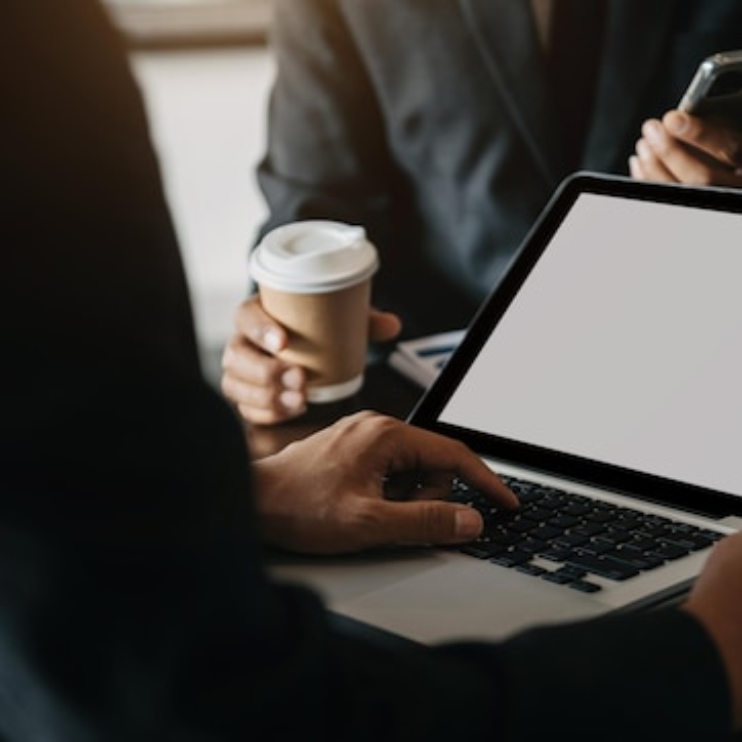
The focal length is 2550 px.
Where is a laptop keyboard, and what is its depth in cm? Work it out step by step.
Position in the image: (576, 536)
Opposite edges: (454, 499), (718, 540)
Size in the image = √((718 − 454)² + (540 − 499)²) = 267 px
Actual size ≈ 15.5 cm
Depth = focal length × actual size / size in the image = 2550 × 15.5 / 267 = 148.0 cm
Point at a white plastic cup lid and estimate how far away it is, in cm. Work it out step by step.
Position in the image: (314, 257)
Opposite edges: (249, 263), (376, 251)
Size in the image = √((376 − 249)² + (263 − 251)²) = 128 px
Actual size ≈ 8.6 cm
Depth = focal length × actual size / size in the image = 2550 × 8.6 / 128 = 171.3 cm
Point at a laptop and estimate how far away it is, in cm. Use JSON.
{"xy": [658, 394], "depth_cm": 157.7}
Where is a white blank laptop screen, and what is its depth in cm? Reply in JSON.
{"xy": [693, 341], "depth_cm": 159.1}
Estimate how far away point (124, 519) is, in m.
1.13
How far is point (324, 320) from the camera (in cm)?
174.1
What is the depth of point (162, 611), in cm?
113.5
